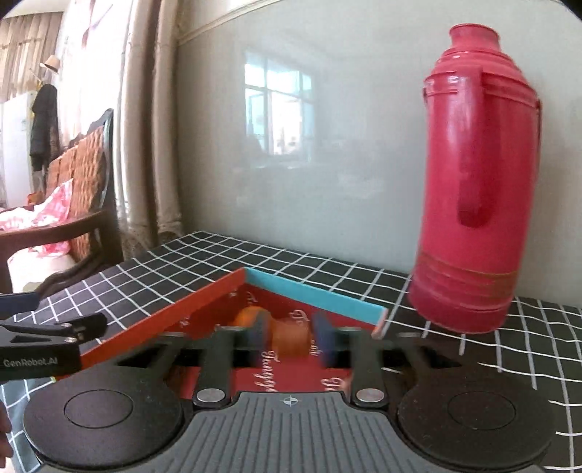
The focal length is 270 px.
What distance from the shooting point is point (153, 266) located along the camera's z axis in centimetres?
45.3

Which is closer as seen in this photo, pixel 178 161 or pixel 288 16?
pixel 288 16

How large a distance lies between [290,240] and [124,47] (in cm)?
67.7

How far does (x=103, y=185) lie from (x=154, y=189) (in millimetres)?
253

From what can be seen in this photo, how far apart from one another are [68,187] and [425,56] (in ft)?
4.275

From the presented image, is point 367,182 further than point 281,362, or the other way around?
point 367,182

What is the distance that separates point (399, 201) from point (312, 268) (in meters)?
0.181

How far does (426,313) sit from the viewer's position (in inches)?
11.72

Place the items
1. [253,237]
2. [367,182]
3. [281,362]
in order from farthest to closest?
1. [253,237]
2. [367,182]
3. [281,362]

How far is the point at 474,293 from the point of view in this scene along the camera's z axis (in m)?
0.248

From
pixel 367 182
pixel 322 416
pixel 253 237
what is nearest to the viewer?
pixel 322 416

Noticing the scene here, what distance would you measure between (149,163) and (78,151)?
670 mm

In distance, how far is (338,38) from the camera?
14.47 inches

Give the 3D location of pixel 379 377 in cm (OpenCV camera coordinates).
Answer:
(2.3, 3.3, 6.3)

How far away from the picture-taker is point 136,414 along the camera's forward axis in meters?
0.044

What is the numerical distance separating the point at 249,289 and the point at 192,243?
0.297 meters

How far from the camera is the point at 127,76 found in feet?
1.554

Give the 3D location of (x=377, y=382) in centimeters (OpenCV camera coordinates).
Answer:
(2.3, 3.3, 6.1)

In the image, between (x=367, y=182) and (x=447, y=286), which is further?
(x=367, y=182)

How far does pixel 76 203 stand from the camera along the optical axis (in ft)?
2.624

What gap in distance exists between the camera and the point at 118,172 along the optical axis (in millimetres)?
571

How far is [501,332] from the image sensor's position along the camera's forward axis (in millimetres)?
248

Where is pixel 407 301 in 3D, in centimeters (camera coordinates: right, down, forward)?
(15.8, 6.7, 33.7)
